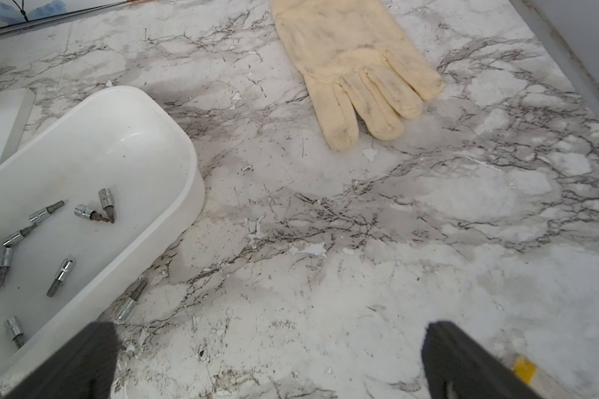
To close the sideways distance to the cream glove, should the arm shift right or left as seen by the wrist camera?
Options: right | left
right
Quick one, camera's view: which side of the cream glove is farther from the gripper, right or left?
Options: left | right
right
